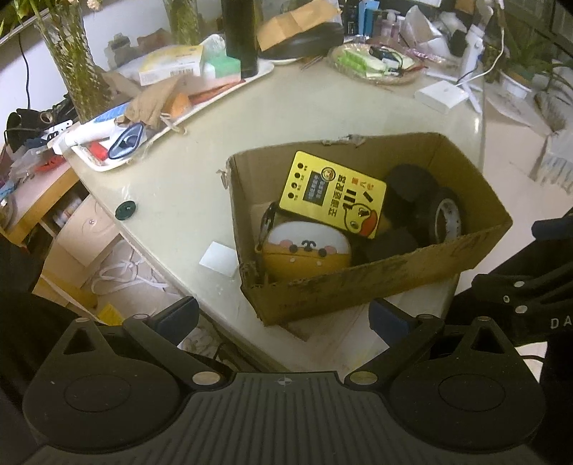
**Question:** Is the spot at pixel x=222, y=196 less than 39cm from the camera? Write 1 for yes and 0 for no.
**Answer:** 1

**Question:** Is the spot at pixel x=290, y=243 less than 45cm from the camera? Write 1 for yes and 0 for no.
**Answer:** 1

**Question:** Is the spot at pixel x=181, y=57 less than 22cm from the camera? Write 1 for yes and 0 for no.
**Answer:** 0

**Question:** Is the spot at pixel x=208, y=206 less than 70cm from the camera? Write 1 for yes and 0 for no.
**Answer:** 1

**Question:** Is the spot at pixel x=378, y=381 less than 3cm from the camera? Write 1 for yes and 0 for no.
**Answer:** 0

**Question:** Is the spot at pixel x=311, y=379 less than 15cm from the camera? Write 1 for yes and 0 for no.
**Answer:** 1

